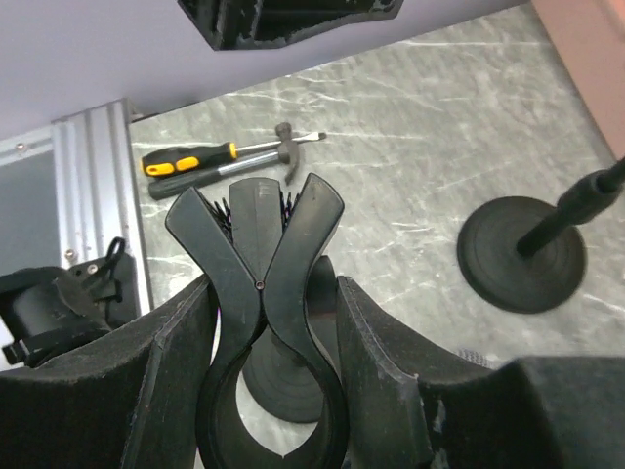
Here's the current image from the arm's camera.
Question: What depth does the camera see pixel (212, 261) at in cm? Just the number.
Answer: 12.2

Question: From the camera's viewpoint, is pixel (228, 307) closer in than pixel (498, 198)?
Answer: yes

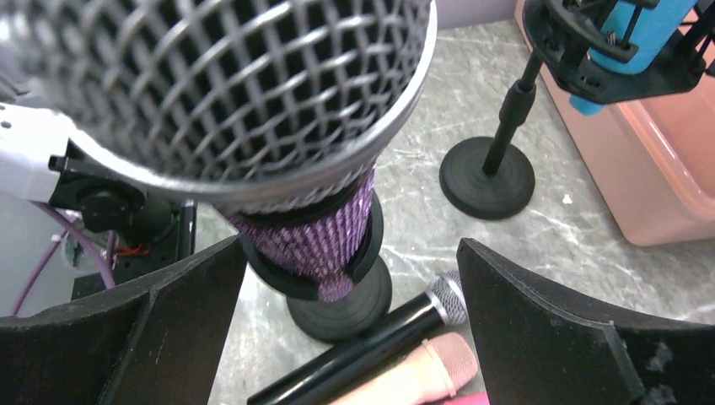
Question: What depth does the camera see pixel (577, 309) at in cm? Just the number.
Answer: 7.7

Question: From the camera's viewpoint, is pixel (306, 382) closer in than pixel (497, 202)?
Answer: yes

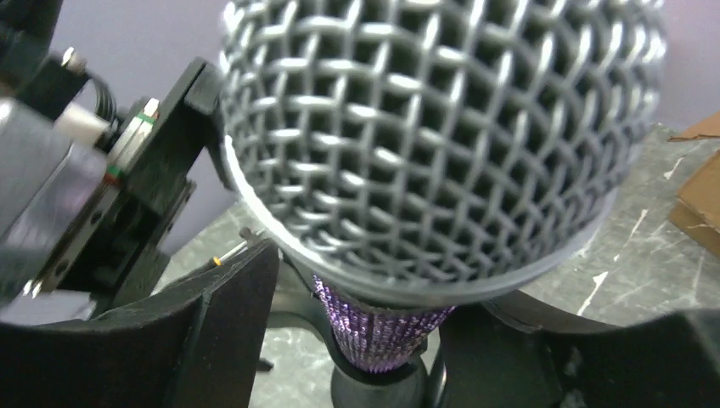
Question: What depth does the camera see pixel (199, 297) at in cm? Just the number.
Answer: 8.6

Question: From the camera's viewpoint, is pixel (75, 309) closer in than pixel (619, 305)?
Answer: no

